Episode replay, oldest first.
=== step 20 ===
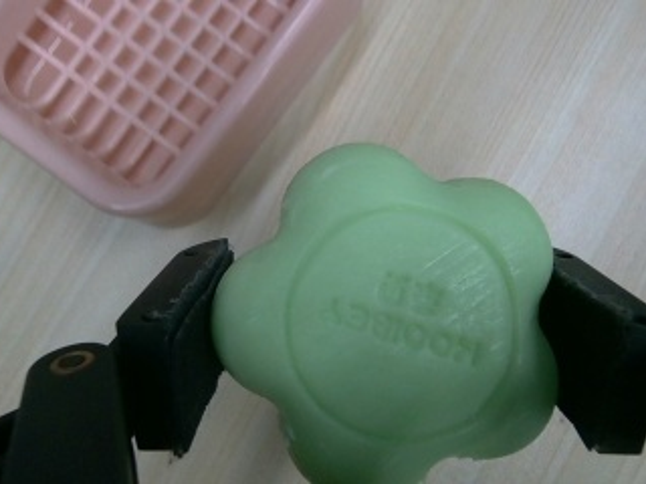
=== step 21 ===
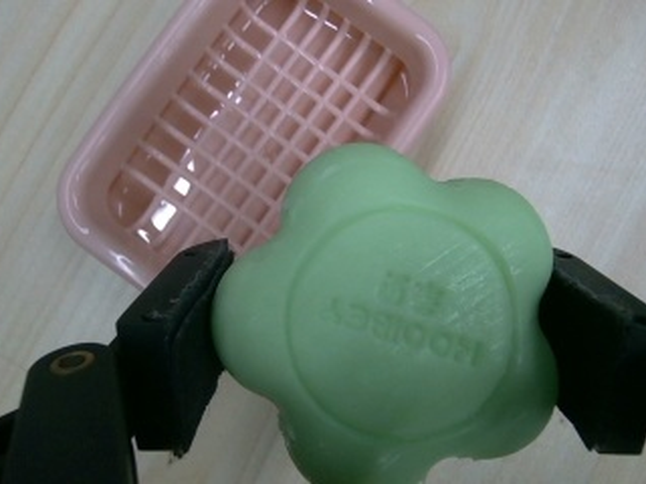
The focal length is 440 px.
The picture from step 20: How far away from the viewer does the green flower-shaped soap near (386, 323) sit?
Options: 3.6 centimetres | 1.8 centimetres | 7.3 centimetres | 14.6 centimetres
7.3 centimetres
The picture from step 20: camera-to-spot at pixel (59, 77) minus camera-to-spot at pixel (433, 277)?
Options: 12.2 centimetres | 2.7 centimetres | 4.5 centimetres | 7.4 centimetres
7.4 centimetres
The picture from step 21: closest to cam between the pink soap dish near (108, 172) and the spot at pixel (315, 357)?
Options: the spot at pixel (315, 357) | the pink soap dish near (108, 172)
the spot at pixel (315, 357)
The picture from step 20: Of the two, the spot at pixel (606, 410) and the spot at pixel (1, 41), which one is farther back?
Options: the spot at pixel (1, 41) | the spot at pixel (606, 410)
the spot at pixel (1, 41)
